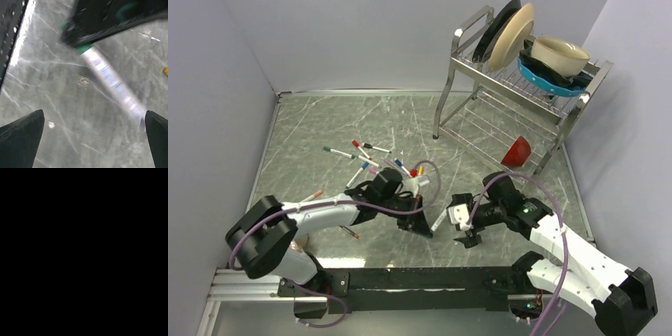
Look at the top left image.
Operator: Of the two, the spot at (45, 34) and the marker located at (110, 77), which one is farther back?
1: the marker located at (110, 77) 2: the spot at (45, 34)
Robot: 2
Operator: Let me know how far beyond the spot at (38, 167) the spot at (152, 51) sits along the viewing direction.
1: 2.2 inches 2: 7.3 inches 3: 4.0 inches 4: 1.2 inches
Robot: 1
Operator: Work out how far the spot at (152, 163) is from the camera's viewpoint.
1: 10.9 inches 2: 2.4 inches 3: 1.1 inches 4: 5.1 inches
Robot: 1
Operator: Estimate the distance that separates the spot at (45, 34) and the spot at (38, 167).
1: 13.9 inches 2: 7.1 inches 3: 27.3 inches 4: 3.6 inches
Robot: 2
